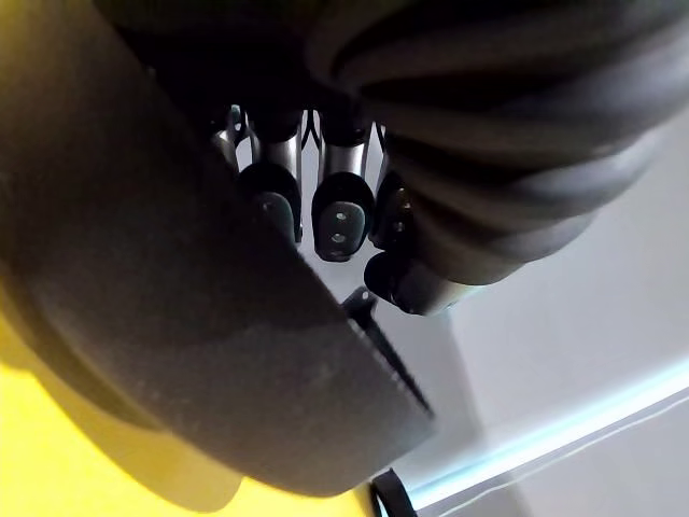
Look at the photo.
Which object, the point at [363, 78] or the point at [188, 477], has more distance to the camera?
The more distant is the point at [188, 477].
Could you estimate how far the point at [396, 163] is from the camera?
The point at [396, 163] sits about 0.070 metres away.
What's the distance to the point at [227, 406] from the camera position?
0.076 metres.
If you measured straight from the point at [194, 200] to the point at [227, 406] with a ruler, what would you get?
The distance is about 0.047 metres.
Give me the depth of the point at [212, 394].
Looks like 0.075 metres.
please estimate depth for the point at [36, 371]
I'd say 0.078 metres.
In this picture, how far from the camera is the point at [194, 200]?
Looks like 0.061 metres.
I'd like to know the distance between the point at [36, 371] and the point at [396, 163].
About 0.099 metres apart.
